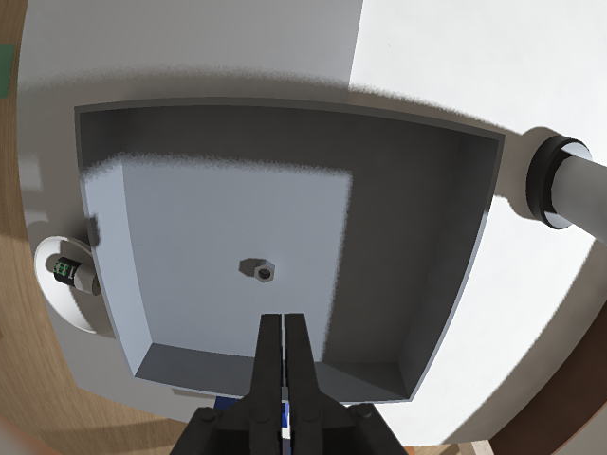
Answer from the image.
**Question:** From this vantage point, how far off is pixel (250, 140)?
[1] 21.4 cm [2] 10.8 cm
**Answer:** 1

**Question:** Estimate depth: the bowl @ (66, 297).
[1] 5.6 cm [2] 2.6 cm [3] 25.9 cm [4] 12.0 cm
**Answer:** 3

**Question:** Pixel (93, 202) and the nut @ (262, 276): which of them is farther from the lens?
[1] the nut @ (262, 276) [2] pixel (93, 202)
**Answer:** 1

